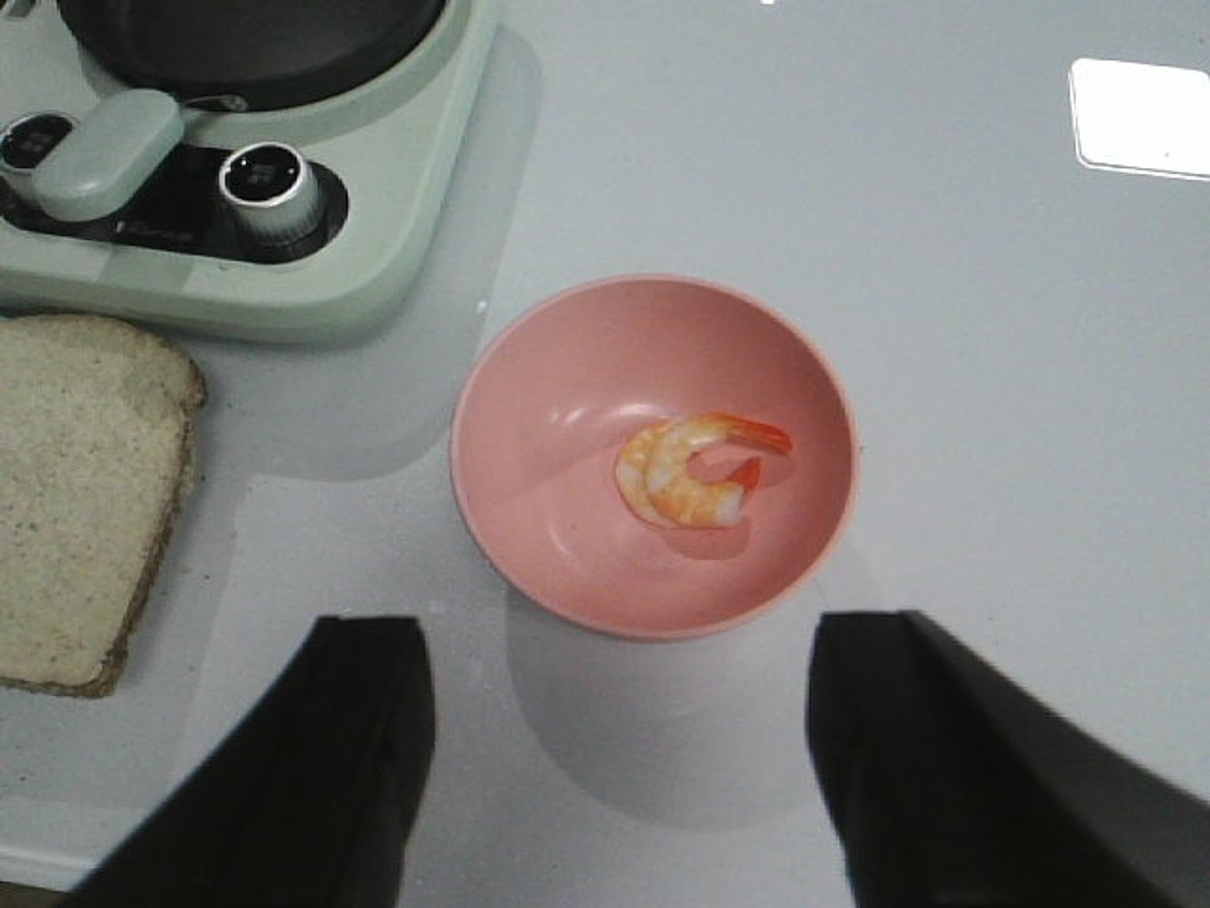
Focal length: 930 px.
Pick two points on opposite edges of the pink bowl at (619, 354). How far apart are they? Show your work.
Physical size ≈ 13.3 cm
Opposite edges: (452, 457), (857, 457)
Size in the image = 857 − 452 = 405 px
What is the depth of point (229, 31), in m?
0.397
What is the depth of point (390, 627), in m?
0.107
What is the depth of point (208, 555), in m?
0.353
